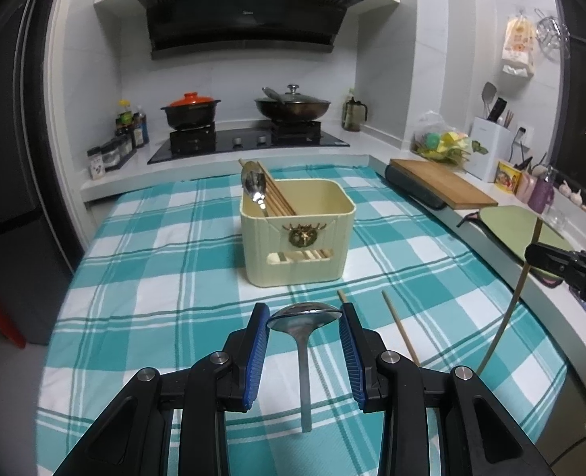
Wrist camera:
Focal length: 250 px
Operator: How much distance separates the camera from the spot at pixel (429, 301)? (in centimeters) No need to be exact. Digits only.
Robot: 36
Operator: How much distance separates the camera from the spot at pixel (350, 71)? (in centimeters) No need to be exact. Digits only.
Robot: 114
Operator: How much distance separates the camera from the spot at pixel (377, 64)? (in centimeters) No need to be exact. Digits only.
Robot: 95
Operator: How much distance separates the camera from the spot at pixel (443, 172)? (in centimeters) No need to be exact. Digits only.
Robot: 69
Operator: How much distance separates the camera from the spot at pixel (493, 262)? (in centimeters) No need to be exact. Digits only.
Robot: 40
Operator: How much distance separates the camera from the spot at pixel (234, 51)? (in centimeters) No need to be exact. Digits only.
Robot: 95
